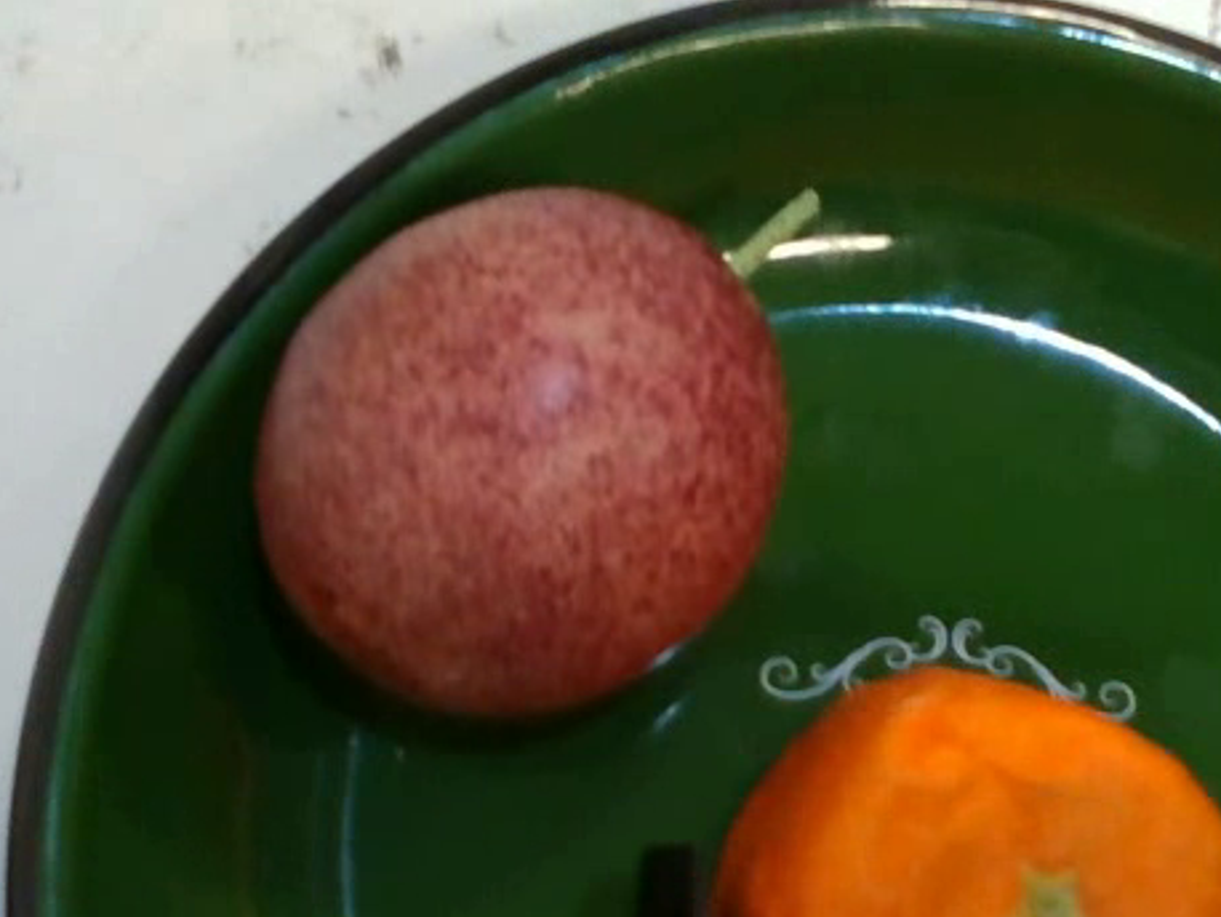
Q1. Compared to the speckled red fruit at (x=526, y=441), does the glossy green plate at (x=1123, y=390) lie to the left or the right in this wrist-camera image?
A1. Right.

Q2. Check this for me: is the speckled red fruit at (x=526, y=441) wider than 15 cm?
A2. No.

